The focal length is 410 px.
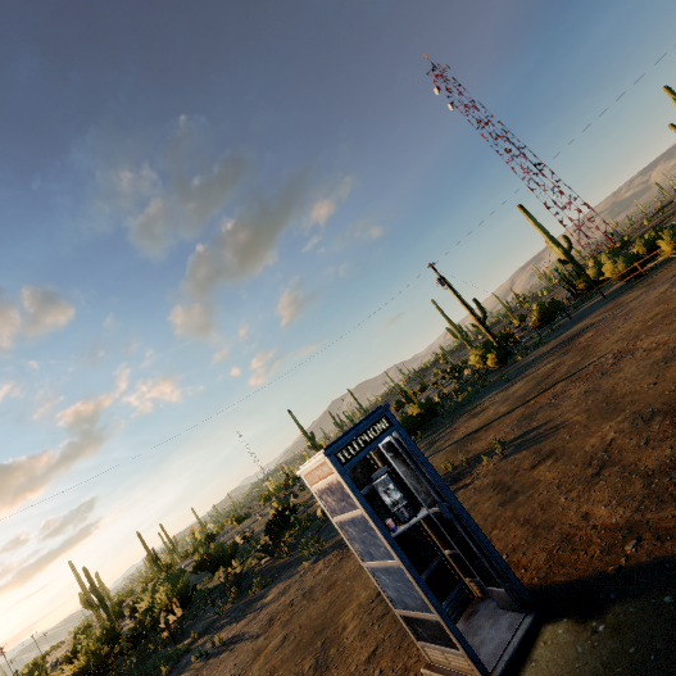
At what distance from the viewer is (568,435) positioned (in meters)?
8.37

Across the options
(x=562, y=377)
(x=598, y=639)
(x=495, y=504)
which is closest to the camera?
(x=598, y=639)

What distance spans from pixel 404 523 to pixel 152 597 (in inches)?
1051

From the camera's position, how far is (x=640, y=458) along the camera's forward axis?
5771mm

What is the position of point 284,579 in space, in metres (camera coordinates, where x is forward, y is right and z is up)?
(13.65, -1.80, -8.10)

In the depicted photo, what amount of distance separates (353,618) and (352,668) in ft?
4.99

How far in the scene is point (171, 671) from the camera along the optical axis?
39.5ft

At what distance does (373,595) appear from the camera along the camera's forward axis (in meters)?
7.58

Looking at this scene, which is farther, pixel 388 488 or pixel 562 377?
pixel 562 377

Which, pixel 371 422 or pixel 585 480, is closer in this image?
pixel 371 422

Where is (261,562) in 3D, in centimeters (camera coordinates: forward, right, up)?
(1848, -348, -1021)

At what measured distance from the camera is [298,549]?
16781mm

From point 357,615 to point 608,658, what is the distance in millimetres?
4968

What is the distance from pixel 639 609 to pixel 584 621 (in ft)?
1.70

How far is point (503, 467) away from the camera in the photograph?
363 inches

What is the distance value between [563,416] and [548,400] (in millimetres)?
2259

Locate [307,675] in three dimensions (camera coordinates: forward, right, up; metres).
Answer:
(6.54, -0.49, -5.43)

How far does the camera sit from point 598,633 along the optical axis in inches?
143

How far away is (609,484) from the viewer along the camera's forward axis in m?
5.64

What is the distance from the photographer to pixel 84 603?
4131 centimetres

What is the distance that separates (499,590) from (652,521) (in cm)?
182

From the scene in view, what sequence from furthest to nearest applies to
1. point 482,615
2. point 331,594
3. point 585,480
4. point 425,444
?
point 425,444
point 331,594
point 585,480
point 482,615

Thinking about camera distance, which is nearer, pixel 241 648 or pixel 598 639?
pixel 598 639
